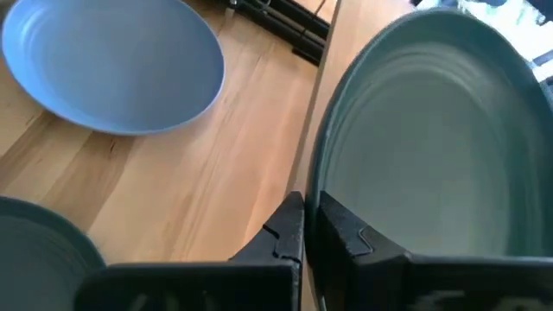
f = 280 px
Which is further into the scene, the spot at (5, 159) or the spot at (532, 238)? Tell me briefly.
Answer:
The spot at (5, 159) lies farther out.
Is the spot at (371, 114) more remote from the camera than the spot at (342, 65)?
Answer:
no
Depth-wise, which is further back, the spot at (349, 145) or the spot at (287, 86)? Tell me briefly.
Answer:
It's the spot at (287, 86).
